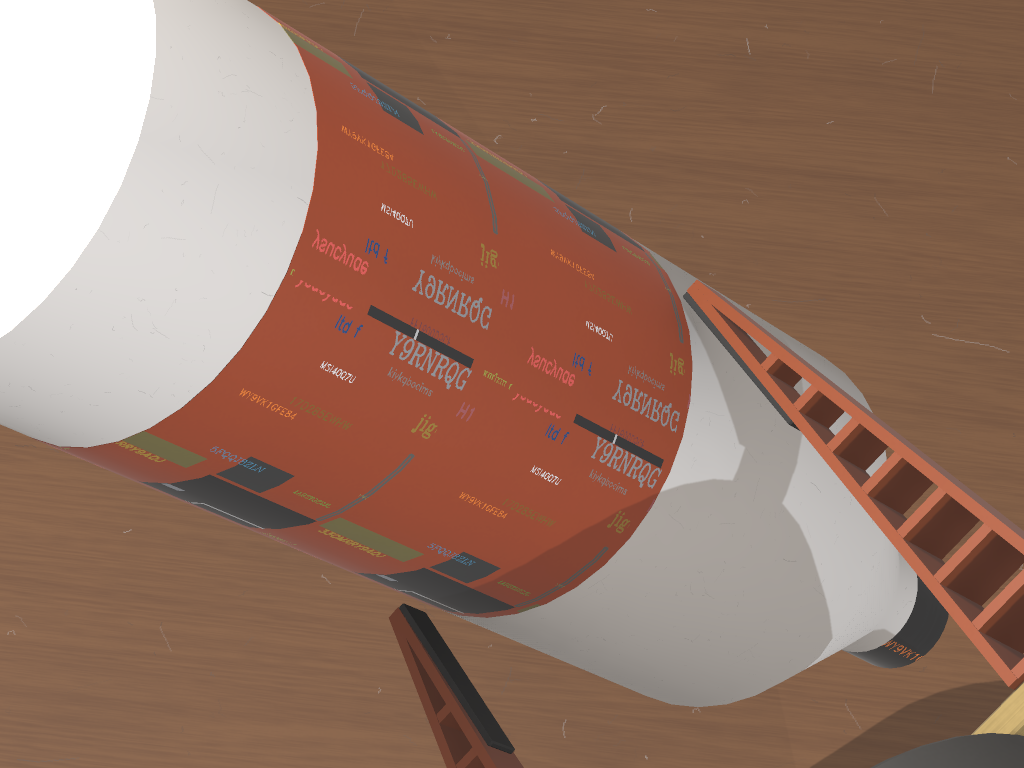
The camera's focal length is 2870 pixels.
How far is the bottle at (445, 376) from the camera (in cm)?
56.2
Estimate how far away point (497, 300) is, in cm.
52.9
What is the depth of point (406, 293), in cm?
51.1
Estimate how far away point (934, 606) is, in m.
0.701
